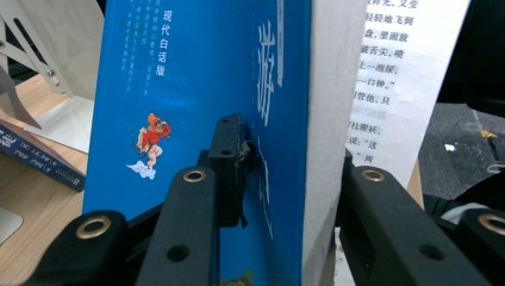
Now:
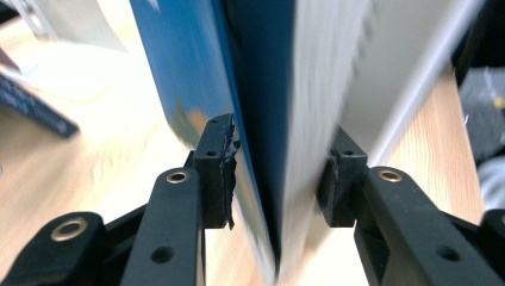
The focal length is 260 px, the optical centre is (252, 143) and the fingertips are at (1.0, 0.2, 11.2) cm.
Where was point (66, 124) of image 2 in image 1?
[80, 177]
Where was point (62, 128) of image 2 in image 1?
[77, 183]
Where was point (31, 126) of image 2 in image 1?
[49, 180]
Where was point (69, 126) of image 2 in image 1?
[82, 179]
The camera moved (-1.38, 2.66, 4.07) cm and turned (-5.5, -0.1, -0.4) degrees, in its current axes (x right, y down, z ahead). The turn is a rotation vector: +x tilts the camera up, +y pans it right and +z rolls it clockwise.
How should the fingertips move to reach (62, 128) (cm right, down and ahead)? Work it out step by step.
Same point in image 1: (77, 183)
Lens distortion: small
With the camera's turn undone = (77, 183) rotated by (5.5, 0.1, 0.4) degrees = (79, 157)
Disparity in y = 157 - 128 = 29 px
Pixels from centre = 157 - 143 = 14 px
Depth = (focal length · move down - pixels from centre · move ahead) / disparity = (260 · 2.66 - 14 · 4.07) / 29 = (691.6 - 56.98) / 29 = 634.62 / 29 = 21.9 cm
Right of the camera ≈ -16.2 cm
Down from the camera ≈ -1.3 cm
From the fingertips = (right, down, depth) - fingertips = (-16.2, -1.3, 21.9) - (1.0, 0.2, 11.2) = (-17.2, -1.5, 10.7) cm
Is that point where the fingertips would close? no
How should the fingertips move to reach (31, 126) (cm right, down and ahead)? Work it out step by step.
Same point in image 1: (49, 180)
Lens distortion: small
With the camera's turn undone = (49, 180) rotated by (5.5, 0.1, 0.4) degrees = (51, 153)
Disparity in y = 153 - 126 = 27 px
Pixels from centre = 153 - 143 = 10 px
Depth = (focal length · move down - pixels from centre · move ahead) / disparity = (260 · 2.66 - 10 · 4.07) / 27 = (691.6 - 40.7) / 27 = 650.9 / 27 = 24.1 cm
Right of the camera ≈ -20.8 cm
Down from the camera ≈ -1.5 cm
From the fingertips = (right, down, depth) - fingertips = (-20.8, -1.5, 24.1) - (1.0, 0.2, 11.2) = (-21.8, -1.7, 12.9) cm
Is that point where the fingertips would close? no
